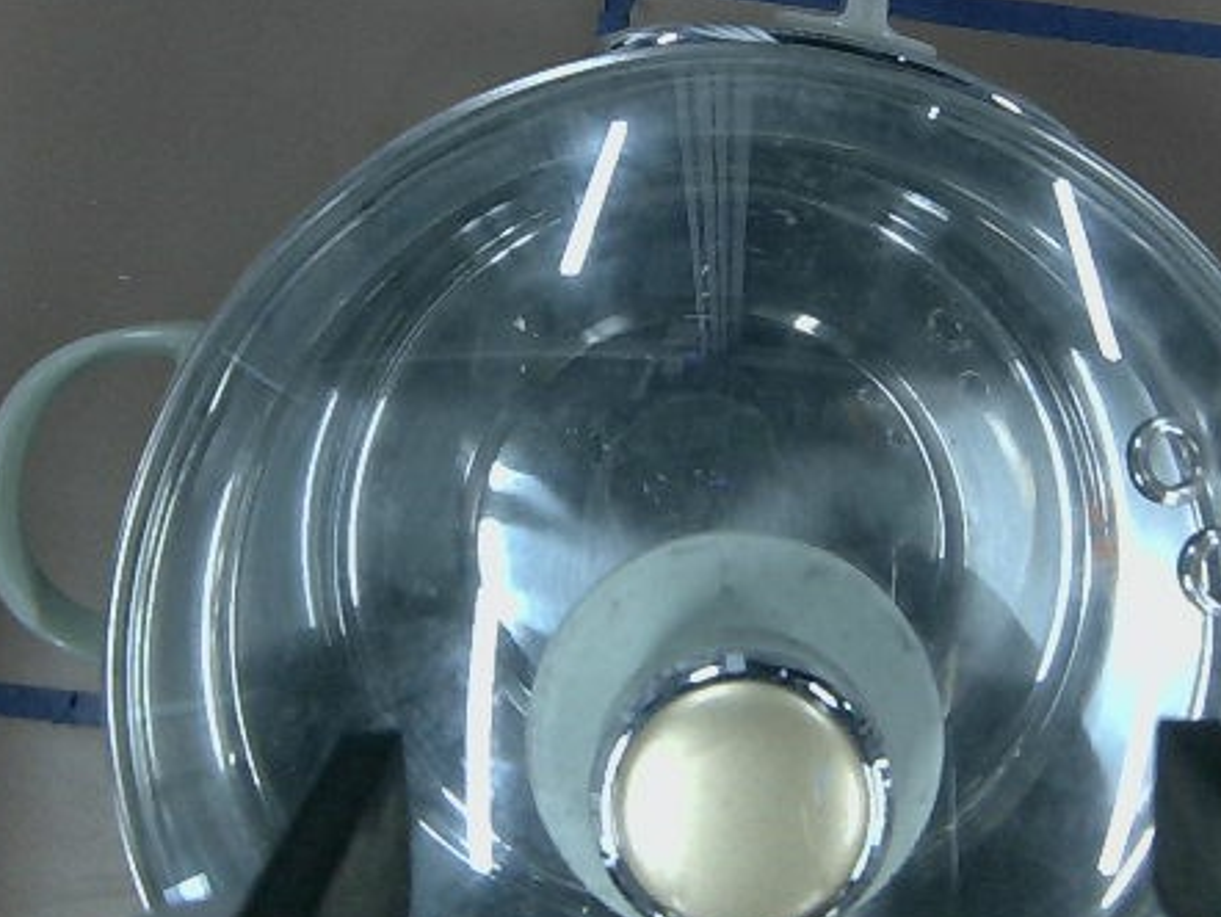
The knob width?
I'd put it at 1.5 inches.
